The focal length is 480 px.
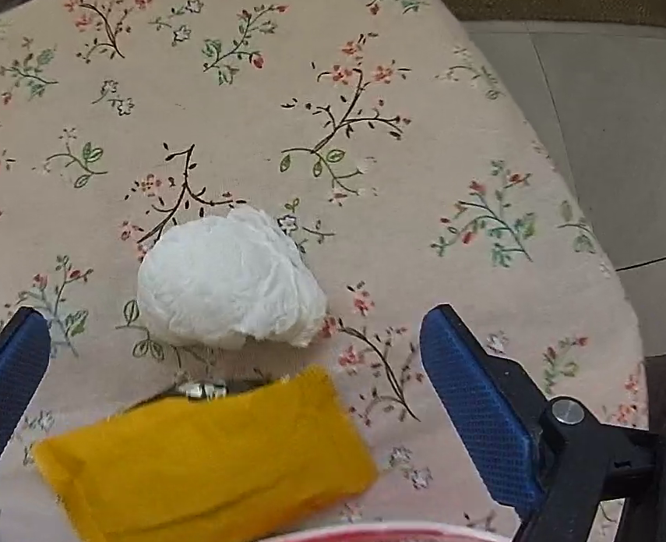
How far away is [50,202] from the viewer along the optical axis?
0.634 feet

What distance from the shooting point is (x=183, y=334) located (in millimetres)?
174

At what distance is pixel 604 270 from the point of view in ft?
0.668

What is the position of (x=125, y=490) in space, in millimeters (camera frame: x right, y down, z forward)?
(-76, 92, 166)

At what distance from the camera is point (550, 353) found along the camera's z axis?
19.6 cm

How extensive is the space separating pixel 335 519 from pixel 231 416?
0.214 ft

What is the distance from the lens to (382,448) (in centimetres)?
18.8

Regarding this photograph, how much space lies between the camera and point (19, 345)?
87 mm

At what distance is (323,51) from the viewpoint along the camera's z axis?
20.9 cm

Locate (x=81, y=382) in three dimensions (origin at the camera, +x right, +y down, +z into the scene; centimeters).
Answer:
(-10.5, 5.2, 18.4)

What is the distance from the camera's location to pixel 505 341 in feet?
0.640

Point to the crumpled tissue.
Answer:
[230, 286]

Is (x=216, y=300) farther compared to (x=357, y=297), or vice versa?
(x=357, y=297)

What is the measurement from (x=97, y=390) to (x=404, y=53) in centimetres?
20.7

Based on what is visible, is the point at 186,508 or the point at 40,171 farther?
the point at 40,171

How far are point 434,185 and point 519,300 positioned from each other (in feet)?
0.205

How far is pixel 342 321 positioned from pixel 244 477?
7.2 centimetres

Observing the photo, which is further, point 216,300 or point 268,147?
point 268,147
